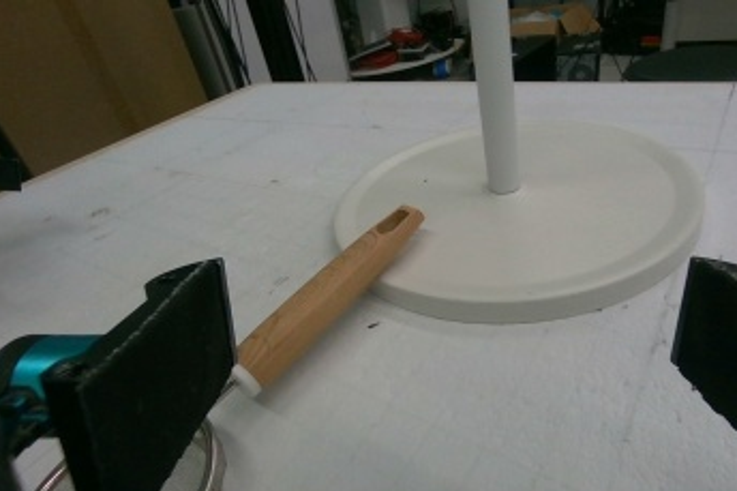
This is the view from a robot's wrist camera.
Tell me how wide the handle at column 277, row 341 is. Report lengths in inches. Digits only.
0.8
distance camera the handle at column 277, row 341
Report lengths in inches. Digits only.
7.2
